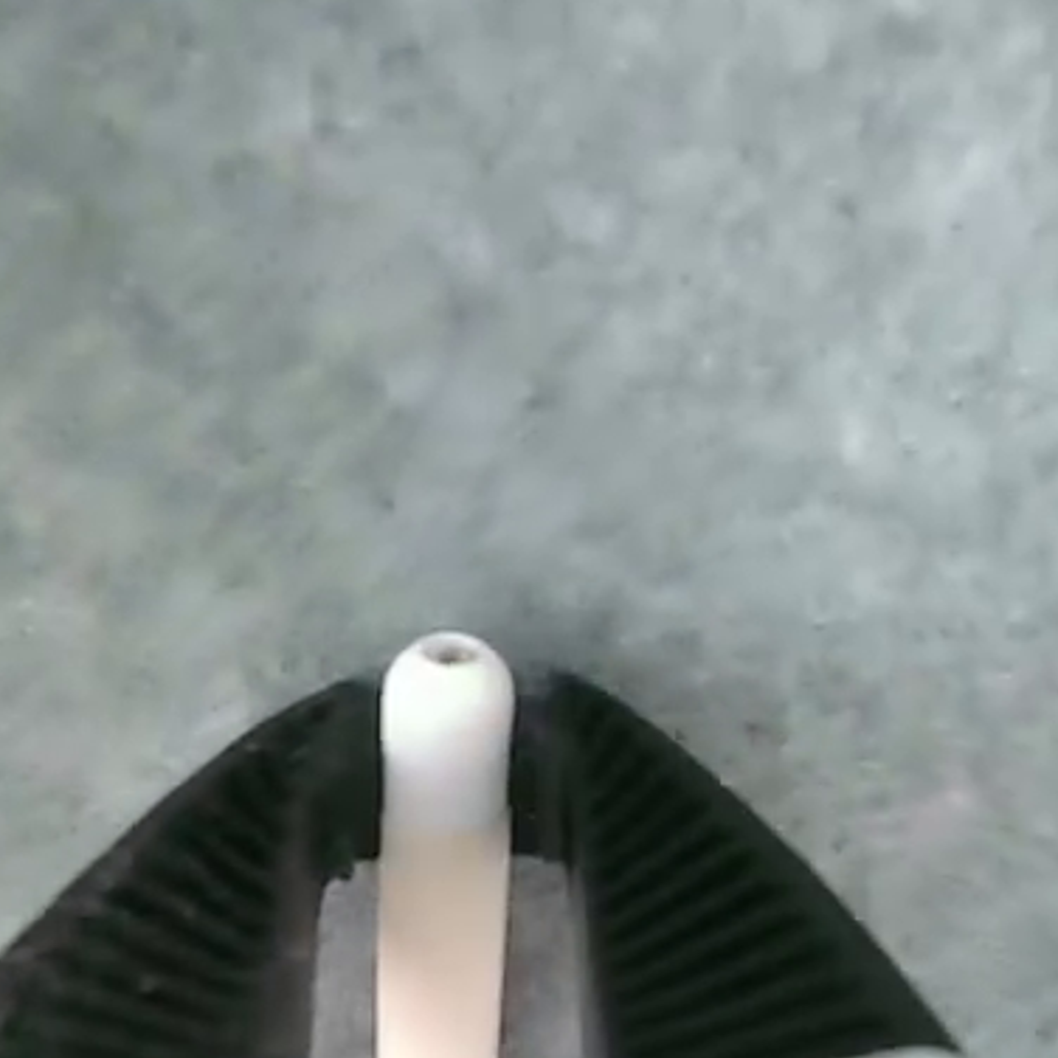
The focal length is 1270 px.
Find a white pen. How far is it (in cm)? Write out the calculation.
Pixel: (443, 870)
Edge pixels: (378, 934), (505, 934)
Span in the image = 505 − 378 = 127 px
Physical span ≈ 1.2 cm
Depth = focal length × physical span ÷ span in the image = 1270 × 1.2 ÷ 127 = 12.0 cm
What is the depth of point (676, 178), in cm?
9.7
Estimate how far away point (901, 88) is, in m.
0.095
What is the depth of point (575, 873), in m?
0.103
